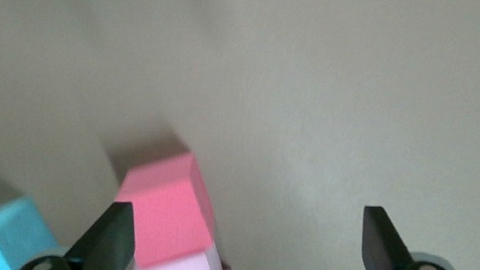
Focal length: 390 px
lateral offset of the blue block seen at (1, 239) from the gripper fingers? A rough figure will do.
The lateral move that lines the hand up with the blue block seen at (1, 239) is 19 cm left.
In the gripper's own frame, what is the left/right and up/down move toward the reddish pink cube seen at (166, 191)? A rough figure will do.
To center the reddish pink cube seen at (166, 191) on the tool axis, the gripper moves 7 cm left and 3 cm down.
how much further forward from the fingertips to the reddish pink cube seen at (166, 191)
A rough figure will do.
The fingertips would draw even with the reddish pink cube seen at (166, 191) after a forward move of 12 cm.
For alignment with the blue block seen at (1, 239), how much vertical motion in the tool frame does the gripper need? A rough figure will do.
The up/down offset of the blue block seen at (1, 239) from the tool axis, in the gripper's frame, is 7 cm down.
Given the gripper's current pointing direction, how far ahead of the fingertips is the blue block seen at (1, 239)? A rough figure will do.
The approach-axis offset between the TCP and the blue block seen at (1, 239) is 11 cm.
